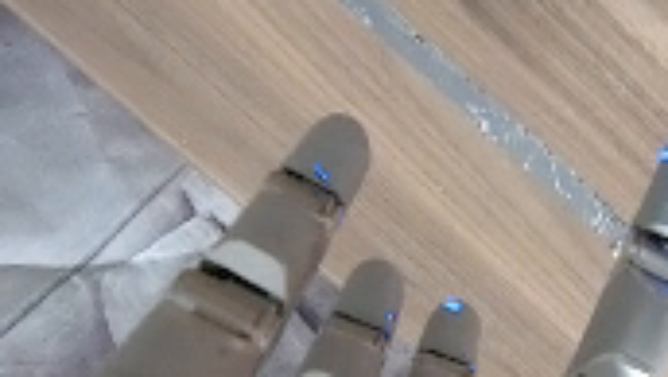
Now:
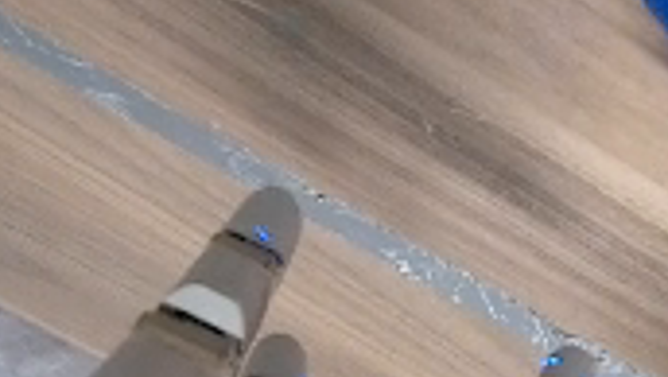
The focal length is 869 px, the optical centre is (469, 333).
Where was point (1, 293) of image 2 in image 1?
[100, 69]
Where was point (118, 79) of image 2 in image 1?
out of view
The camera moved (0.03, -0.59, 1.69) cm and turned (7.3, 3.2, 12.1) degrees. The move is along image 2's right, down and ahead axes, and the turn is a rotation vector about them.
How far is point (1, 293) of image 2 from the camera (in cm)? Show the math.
In image 1: (100, 69)
Lens distortion: small, but non-square pixels can throw off triangulation
Estimated depth ≈ 44.5 cm
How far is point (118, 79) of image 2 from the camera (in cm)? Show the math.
In image 1: out of view, so can't triangulate
Estimated depth ≈ 25.8 cm
